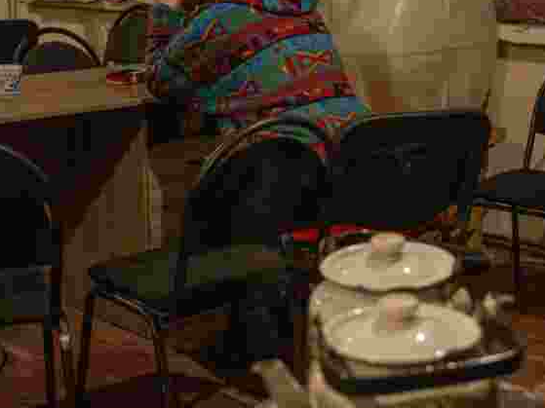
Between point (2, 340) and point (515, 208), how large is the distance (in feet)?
4.91

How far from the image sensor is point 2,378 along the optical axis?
9.37 ft

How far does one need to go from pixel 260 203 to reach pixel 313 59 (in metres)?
0.59

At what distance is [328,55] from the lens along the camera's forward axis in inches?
107

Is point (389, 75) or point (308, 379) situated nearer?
point (308, 379)

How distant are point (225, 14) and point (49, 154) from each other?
2.56 feet

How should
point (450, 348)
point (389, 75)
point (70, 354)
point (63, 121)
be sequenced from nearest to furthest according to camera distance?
1. point (450, 348)
2. point (70, 354)
3. point (63, 121)
4. point (389, 75)

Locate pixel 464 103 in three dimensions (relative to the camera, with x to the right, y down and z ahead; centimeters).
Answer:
(64, -33, 358)

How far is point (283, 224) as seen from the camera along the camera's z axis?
2277mm

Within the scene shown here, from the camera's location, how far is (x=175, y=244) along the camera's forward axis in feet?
8.55

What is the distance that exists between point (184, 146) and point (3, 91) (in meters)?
0.58

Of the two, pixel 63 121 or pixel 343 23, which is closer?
pixel 63 121

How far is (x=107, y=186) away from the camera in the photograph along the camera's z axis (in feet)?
10.4

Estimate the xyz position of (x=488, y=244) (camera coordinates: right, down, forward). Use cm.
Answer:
(80, 15, 397)

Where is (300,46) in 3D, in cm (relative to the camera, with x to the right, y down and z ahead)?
(7, -39, 266)

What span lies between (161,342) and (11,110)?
0.78 metres

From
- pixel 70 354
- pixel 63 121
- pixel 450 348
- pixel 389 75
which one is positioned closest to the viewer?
pixel 450 348

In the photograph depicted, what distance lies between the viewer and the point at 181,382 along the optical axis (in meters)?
2.82

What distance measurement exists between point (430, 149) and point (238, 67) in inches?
22.7

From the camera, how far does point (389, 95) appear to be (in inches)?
134

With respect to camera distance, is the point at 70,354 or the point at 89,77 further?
the point at 89,77

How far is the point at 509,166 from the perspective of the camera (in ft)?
12.9

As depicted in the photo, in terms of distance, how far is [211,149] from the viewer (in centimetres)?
315
